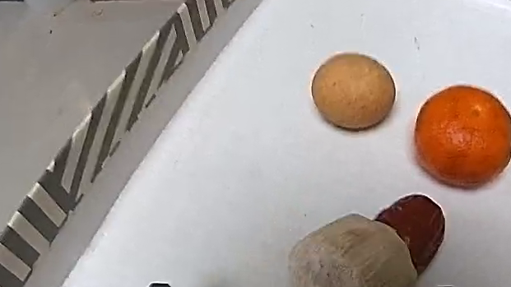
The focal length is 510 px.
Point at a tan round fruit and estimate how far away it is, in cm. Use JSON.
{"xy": [354, 90], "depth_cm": 16.1}
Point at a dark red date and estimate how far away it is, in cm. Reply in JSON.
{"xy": [418, 219], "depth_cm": 14.0}
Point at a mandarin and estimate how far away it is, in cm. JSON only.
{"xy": [463, 135], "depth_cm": 14.5}
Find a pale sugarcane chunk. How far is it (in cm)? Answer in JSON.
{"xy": [352, 285], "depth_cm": 11.8}
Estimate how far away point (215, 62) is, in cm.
19.7
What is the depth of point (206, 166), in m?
0.17
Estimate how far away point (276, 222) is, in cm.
16.0
